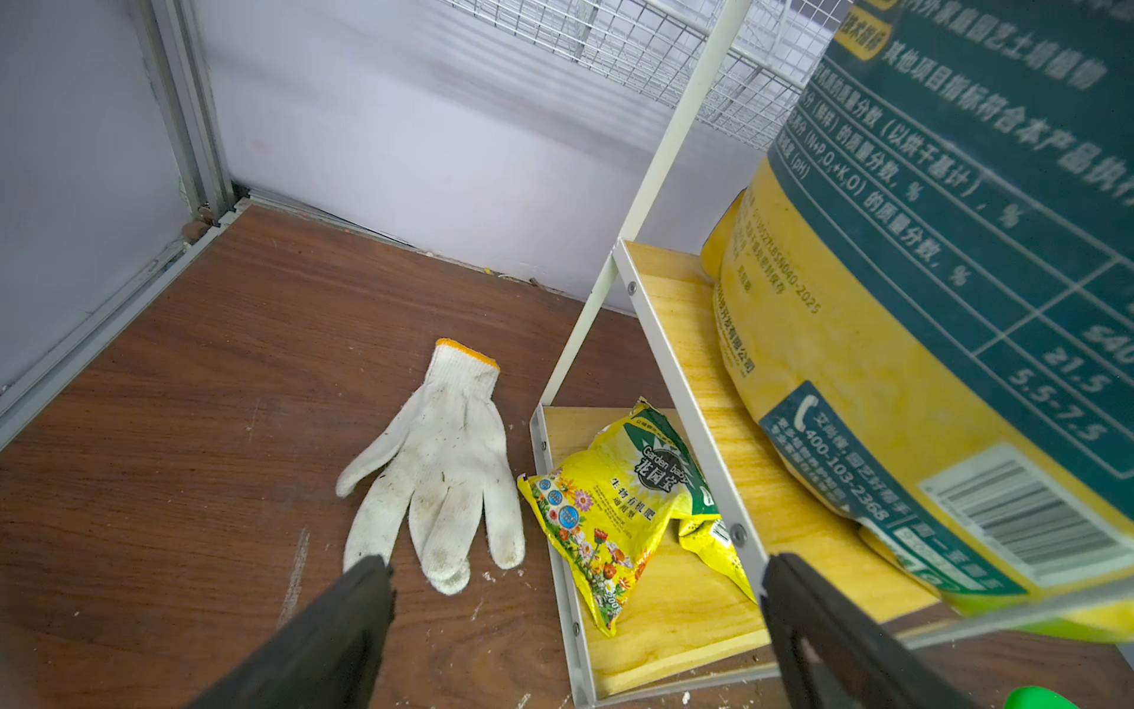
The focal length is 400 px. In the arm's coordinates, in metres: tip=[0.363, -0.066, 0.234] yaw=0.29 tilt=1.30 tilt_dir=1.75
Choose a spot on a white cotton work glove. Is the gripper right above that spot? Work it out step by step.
White cotton work glove: at (442, 467)
Going straight down, the gripper lands at: (439, 707)
Offset right in the picture ≈ -0.032 m
Offset up in the picture ≈ 0.131 m
Picture right, in the arm's axes = (cos(yaw), sin(yaw)) = (cos(0.29), sin(0.29)) = (0.958, 0.286)
Picture up, in the arm's axes = (-sin(yaw), cos(yaw)) = (-0.286, 0.958)
Move = offset right · picture right + offset up · picture up = -0.032 · (0.958, 0.286) + 0.131 · (-0.286, 0.958) = (-0.068, 0.116) m
Goal = tip + move = (0.363, -0.066) + (-0.068, 0.116) = (0.295, 0.050) m
Distance to move = √((-0.068)² + 0.116²) = 0.134 m
Lined up (within 0.02 m)? 0.134 ≥ 0.02, so no
